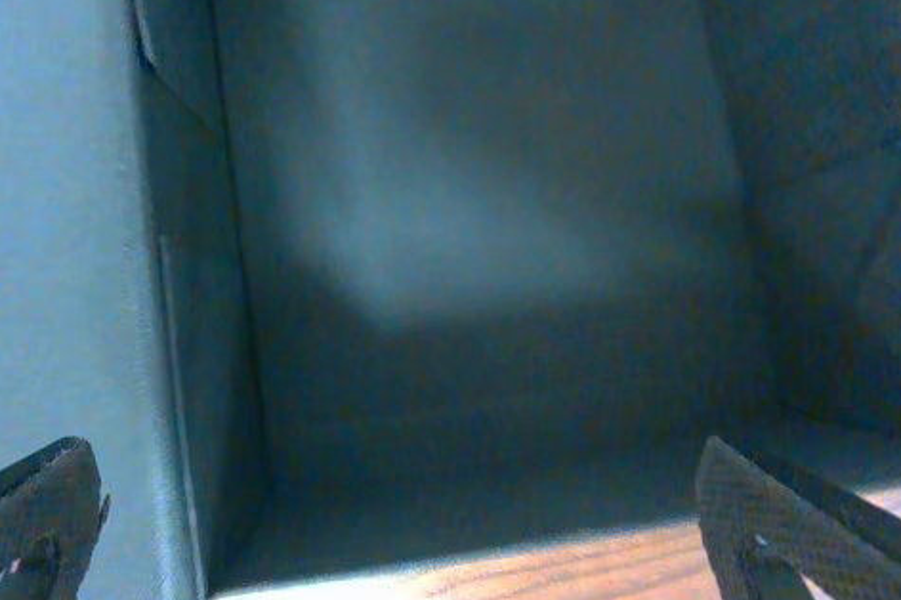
Q1. Looking at this frame, how far are the fingertips from the box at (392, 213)?
A1. 131 millimeters

